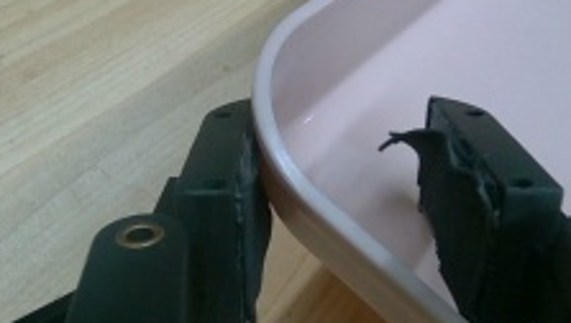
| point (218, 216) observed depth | 8 centimetres. |
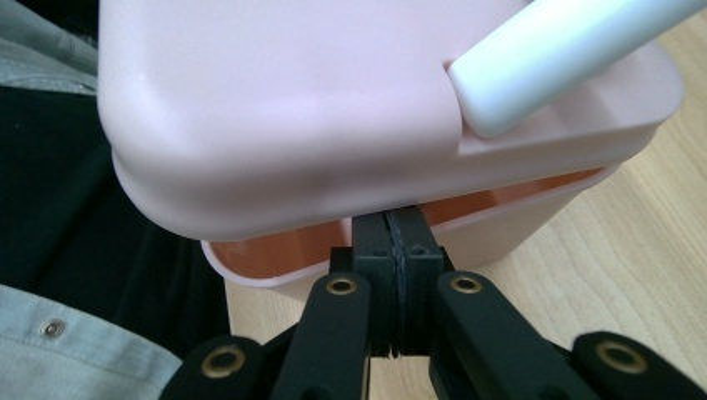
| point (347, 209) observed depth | 9 centimetres. |
